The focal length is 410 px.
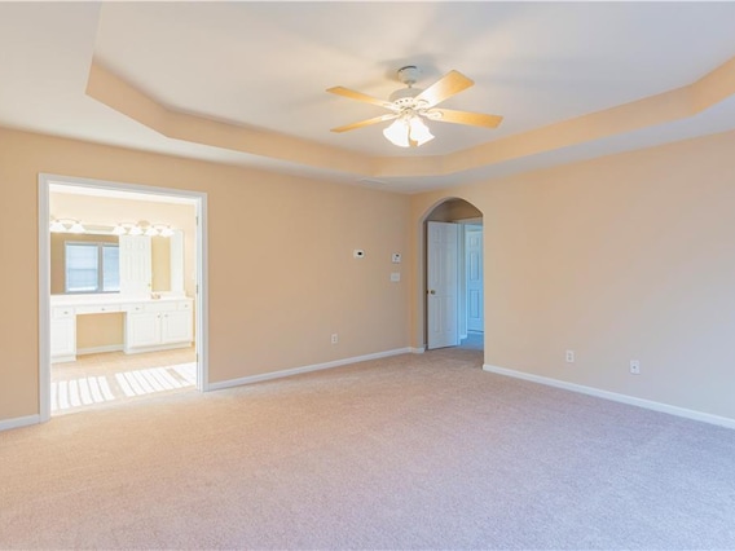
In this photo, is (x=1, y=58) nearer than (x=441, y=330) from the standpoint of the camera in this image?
Yes

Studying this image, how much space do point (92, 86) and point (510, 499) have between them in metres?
3.72

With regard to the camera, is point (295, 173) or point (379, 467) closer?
point (379, 467)

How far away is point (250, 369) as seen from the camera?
4.87m

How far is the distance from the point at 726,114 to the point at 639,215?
1.10 meters

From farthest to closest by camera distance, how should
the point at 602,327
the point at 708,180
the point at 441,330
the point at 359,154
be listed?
the point at 441,330, the point at 359,154, the point at 602,327, the point at 708,180

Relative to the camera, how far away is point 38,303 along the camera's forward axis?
3655 mm

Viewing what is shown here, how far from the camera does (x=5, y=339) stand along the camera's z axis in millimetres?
3534

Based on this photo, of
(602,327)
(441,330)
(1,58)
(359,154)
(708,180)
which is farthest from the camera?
(441,330)

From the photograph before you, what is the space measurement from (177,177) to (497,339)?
164 inches

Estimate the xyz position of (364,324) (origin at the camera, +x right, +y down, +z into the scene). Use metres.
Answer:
(-0.04, 0.70, 5.95)

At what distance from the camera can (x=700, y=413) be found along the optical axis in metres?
3.51

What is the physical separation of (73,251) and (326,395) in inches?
197

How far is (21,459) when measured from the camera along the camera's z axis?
9.66 ft

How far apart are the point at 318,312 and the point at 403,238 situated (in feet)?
6.04

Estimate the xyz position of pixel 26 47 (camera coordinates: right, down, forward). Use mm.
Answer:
(-1754, -1177, 2198)

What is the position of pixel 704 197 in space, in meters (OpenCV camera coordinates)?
(2.92, -0.68, 3.48)

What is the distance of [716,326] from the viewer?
3432 mm

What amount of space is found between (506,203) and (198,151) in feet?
11.6

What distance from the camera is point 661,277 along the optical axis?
12.3 ft

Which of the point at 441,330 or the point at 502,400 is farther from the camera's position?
the point at 441,330

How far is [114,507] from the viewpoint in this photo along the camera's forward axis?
2334mm

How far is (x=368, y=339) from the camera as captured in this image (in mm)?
5988
